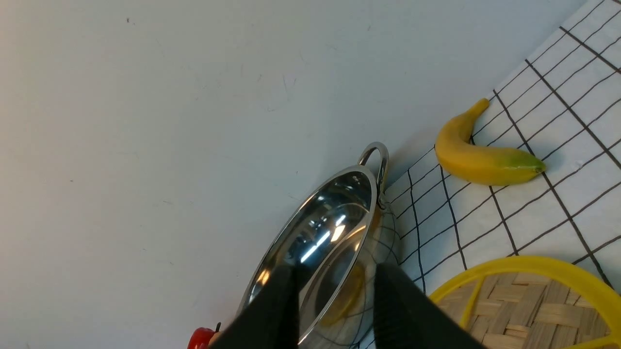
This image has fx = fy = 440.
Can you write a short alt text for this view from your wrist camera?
A tilted view of a shiny metal pan, a yellow fruit and a woven basket on a checked surface.

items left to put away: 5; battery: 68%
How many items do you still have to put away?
I still have 5 items to put away.

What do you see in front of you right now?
I see a shiny metal pan with a loop handle, a curved yellow fruit that looks like a banana, part of a woven item with a yellow rim, and a bit of something red, all beside a plain pale wall, with a white surface marked by dark grid lines.

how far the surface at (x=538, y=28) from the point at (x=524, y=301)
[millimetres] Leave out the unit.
367

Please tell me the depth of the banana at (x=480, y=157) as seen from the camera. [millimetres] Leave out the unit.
431

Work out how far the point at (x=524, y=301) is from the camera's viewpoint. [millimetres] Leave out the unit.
297

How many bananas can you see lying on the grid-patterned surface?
I can see one banana.

